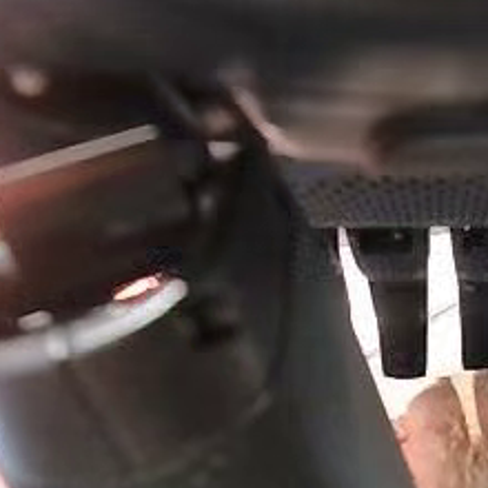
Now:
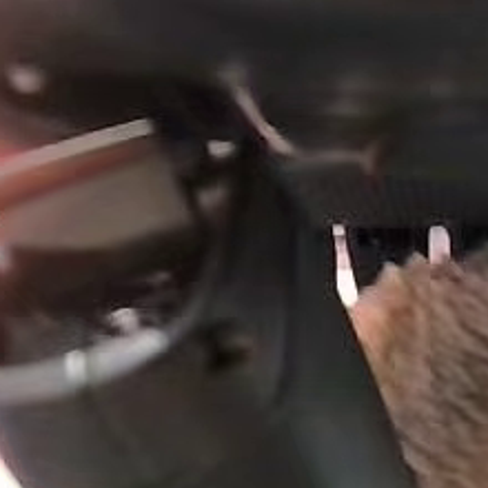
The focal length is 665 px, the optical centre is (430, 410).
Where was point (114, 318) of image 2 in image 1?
moved
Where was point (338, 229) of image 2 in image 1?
on the gripper
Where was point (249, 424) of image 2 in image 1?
on the gripper
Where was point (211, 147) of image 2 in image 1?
on the gripper
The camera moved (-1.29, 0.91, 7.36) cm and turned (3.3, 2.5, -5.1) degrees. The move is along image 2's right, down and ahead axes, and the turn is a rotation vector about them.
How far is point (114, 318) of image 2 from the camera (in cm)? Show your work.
In image 1: it moved, so can't triangulate
Depth ≈ 5.5 cm
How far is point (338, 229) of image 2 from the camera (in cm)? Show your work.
In image 1: it moves with the camera, so can't triangulate
Depth ≈ 8.4 cm
